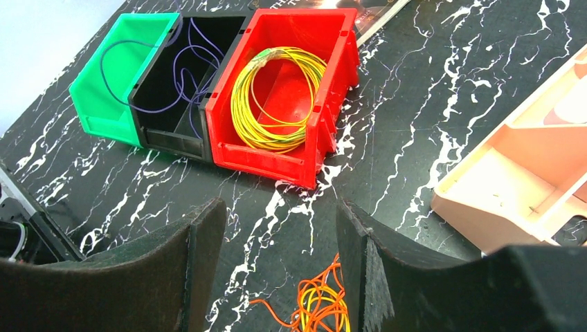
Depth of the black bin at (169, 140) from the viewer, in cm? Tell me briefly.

It's 35.6 centimetres away.

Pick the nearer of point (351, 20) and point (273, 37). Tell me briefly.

Point (351, 20).

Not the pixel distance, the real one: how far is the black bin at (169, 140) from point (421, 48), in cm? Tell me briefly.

Best guess: 31.6 centimetres.

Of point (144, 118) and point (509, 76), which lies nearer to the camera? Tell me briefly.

It's point (509, 76).

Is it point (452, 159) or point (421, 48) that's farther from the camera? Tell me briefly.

It would be point (421, 48).

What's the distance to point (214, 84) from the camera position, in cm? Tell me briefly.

Point (214, 84) sits about 31.2 centimetres away.

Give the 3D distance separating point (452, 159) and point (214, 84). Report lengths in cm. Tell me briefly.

Just about 24.8 centimetres.

